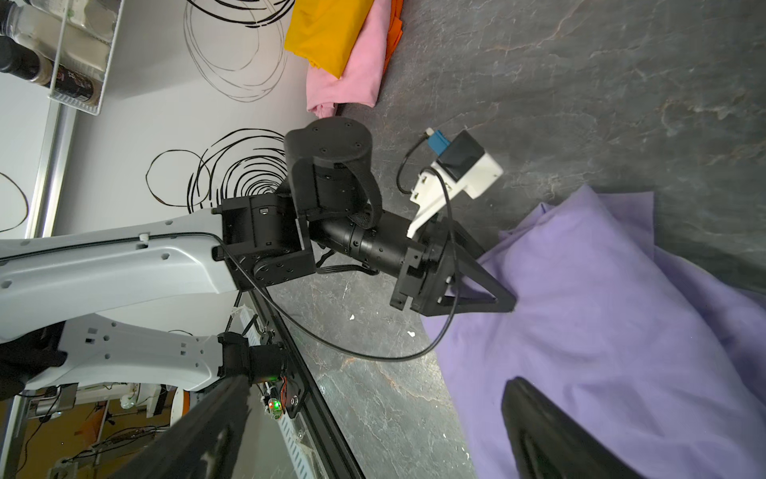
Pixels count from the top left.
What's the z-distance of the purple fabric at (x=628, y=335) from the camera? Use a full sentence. The purple fabric at (x=628, y=335) sits 18.6 cm from the camera.
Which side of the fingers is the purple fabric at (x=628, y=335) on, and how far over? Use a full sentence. To line the gripper up with the purple fabric at (x=628, y=335), it needs to move 17.5 cm to the right.
